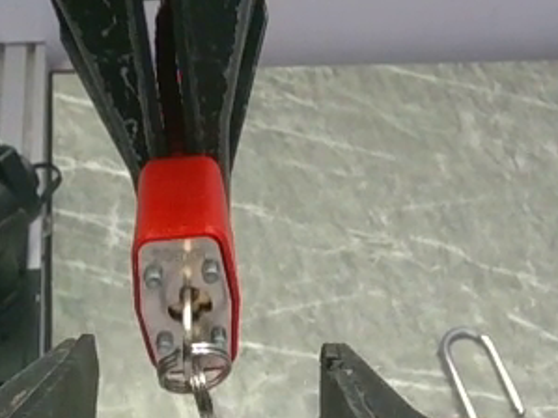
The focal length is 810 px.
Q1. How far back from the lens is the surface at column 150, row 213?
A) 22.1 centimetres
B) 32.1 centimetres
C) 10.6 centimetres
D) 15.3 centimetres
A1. D)

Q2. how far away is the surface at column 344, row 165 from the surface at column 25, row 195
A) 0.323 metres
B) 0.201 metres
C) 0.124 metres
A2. A)

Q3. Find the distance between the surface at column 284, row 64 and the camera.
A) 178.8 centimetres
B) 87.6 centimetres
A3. B)

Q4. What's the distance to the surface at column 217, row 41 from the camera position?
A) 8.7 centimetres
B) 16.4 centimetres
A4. B)

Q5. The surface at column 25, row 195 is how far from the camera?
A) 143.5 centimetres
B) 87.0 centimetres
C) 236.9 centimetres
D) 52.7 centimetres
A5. D)

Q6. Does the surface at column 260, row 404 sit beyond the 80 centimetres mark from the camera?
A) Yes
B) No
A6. B)

